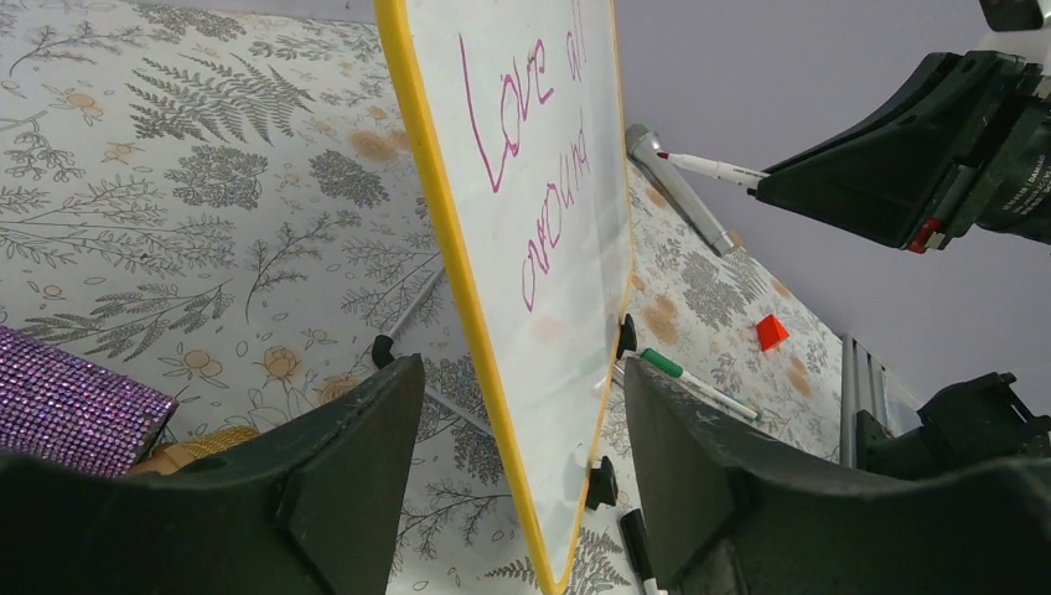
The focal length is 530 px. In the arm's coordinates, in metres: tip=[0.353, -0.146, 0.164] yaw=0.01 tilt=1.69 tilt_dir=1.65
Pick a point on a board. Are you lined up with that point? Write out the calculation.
Board: at (501, 65)
Spot straight below the gripper: (348, 565)
Error right in the picture ~ -0.032 m (measured parallel to the ground, though from here the point appears right of the landing spot)
Error up in the picture ~ 0.092 m
Picture right, in the arm's axes = (cos(yaw), sin(yaw)) = (cos(0.01), sin(0.01)) = (1.000, 0.010)
Picture up, in the arm's axes = (-sin(yaw), cos(yaw)) = (-0.010, 1.000)
Move = error right * picture right + error up * picture up = -0.032 * (1.000, 0.010) + 0.092 * (-0.010, 1.000) = (-0.033, 0.092) m
Goal = tip + move = (0.353, -0.146) + (-0.033, 0.092) = (0.320, -0.054) m
Length of the move = sqrt((-0.033)**2 + 0.092**2) = 0.098 m
Lined up (within 0.02 m)? 0.098 >= 0.02, so no
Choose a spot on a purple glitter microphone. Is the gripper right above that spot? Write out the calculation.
Purple glitter microphone: at (82, 418)
Spot straight below the gripper: (348, 565)
Error right in the picture ~ -0.114 m
Error up in the picture ~ 0.015 m
Picture right, in the arm's axes = (cos(yaw), sin(yaw)) = (cos(0.01), sin(0.01)) = (1.000, 0.010)
Picture up, in the arm's axes = (-sin(yaw), cos(yaw)) = (-0.010, 1.000)
Move = error right * picture right + error up * picture up = -0.114 * (1.000, 0.010) + 0.015 * (-0.010, 1.000) = (-0.114, 0.014) m
Goal = tip + move = (0.353, -0.146) + (-0.114, 0.014) = (0.239, -0.132) m
Length of the move = sqrt((-0.114)**2 + 0.014**2) = 0.115 m
Lined up (within 0.02 m)? 0.115 >= 0.02, so no
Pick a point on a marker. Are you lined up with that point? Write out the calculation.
Marker: at (728, 172)
Spot straight below the gripper: (348, 565)
Error right in the picture ~ 0.122 m
Error up in the picture ~ 0.184 m
Picture right, in the arm's axes = (cos(yaw), sin(yaw)) = (cos(0.01), sin(0.01)) = (1.000, 0.010)
Picture up, in the arm's axes = (-sin(yaw), cos(yaw)) = (-0.010, 1.000)
Move = error right * picture right + error up * picture up = 0.122 * (1.000, 0.010) + 0.184 * (-0.010, 1.000) = (0.120, 0.185) m
Goal = tip + move = (0.353, -0.146) + (0.120, 0.185) = (0.473, 0.039) m
Length of the move = sqrt(0.120**2 + 0.185**2) = 0.221 m
Lined up (within 0.02 m)? 0.221 >= 0.02, so no
